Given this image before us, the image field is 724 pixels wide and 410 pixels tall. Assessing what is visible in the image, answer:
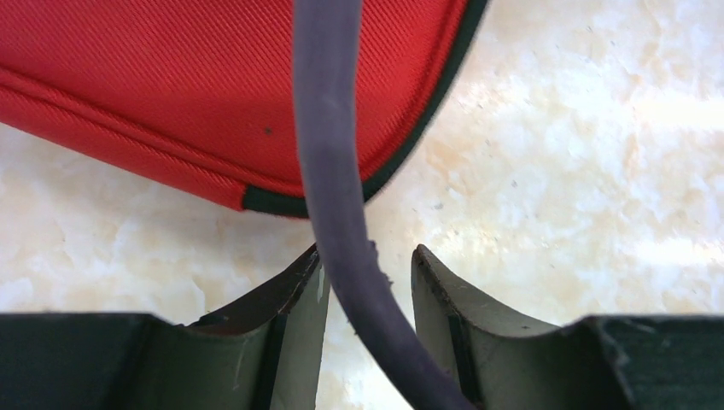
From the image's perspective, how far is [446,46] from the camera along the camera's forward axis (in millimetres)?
119

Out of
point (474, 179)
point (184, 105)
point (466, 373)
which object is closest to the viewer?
point (466, 373)

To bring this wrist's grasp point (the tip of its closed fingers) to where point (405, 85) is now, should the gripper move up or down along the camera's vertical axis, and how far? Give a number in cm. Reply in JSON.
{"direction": "up", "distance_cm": 5.8}

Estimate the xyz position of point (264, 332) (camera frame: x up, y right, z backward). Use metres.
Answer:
(-0.022, -0.018, -0.063)

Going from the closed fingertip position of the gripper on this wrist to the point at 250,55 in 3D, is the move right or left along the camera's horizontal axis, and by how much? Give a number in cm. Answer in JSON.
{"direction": "left", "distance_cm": 3.7}

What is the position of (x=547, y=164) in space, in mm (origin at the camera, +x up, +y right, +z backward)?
(24, 105, -215)

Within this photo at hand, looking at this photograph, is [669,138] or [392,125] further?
[669,138]

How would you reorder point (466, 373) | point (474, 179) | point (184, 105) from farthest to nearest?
1. point (474, 179)
2. point (184, 105)
3. point (466, 373)

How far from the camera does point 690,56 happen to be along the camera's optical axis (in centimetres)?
21.9

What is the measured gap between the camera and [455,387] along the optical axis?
0.230 ft

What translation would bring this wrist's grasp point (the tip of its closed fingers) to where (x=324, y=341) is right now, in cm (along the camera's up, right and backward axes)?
(-5.8, -2.5, -6.0)

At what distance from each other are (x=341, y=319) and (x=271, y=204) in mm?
111

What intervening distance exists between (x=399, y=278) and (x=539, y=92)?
136 millimetres

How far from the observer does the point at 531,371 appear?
4.4 centimetres

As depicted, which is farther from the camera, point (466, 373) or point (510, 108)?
point (510, 108)

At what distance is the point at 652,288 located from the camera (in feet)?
0.709

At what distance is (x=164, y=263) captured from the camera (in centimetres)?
20.6

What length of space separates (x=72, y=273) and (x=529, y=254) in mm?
260

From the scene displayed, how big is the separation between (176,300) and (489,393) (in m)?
0.198

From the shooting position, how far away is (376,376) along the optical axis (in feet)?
0.687

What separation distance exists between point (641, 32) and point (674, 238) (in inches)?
4.90

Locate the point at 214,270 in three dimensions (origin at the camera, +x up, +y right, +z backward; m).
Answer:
(-0.037, -0.086, -0.207)

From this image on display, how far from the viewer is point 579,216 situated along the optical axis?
8.47 inches

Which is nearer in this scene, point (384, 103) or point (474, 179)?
point (384, 103)

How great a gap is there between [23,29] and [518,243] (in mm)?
232

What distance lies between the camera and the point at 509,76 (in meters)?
0.215

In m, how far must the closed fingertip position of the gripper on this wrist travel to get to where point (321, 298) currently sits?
0.037
